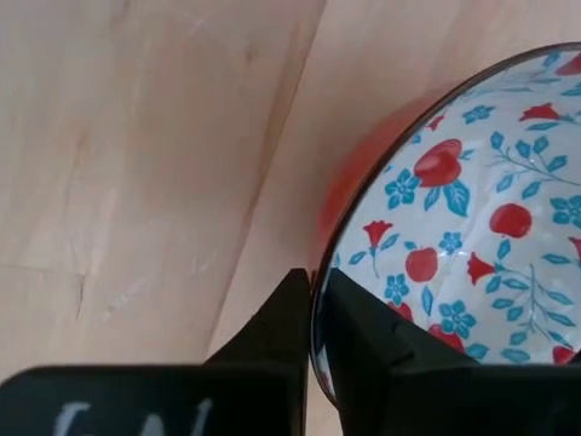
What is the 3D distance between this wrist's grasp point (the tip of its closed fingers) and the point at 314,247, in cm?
4.2

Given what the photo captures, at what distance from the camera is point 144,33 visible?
10.9 cm

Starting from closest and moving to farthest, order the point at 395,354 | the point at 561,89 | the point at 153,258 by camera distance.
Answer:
1. the point at 395,354
2. the point at 561,89
3. the point at 153,258

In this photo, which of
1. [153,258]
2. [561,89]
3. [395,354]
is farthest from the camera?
[153,258]

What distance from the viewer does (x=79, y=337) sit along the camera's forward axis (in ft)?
0.457

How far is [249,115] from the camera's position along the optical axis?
128 mm

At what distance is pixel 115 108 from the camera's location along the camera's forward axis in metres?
0.114

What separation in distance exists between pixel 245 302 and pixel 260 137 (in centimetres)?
6.6

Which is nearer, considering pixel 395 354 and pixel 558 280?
pixel 395 354

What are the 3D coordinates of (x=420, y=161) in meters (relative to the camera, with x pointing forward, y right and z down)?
(0.128, 0.042, -0.018)

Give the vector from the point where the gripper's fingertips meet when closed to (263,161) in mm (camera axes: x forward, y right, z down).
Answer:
(26, -17, -40)

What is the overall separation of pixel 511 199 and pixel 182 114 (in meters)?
0.119

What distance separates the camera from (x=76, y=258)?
0.419ft

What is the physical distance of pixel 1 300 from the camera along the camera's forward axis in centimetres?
12.5

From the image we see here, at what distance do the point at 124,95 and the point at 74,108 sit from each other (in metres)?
0.014

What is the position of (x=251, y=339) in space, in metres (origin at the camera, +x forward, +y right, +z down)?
(0.066, -0.007, 0.021)

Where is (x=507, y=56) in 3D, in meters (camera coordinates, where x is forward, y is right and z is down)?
(0.144, 0.079, -0.059)

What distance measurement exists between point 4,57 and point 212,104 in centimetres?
5.6

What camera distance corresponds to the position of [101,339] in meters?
0.142

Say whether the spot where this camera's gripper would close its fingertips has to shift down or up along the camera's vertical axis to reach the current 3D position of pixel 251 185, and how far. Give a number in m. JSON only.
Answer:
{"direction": "up", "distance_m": 0.032}

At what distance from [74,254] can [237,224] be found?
55 mm

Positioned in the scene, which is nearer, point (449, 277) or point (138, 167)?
point (138, 167)

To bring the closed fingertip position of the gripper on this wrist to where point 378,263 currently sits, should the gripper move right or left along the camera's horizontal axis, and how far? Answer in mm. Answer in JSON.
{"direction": "right", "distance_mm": 23}

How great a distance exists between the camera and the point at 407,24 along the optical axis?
128mm

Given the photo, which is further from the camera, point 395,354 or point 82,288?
point 82,288

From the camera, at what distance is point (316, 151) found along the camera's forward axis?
13.8 centimetres

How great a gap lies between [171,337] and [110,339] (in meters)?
0.022
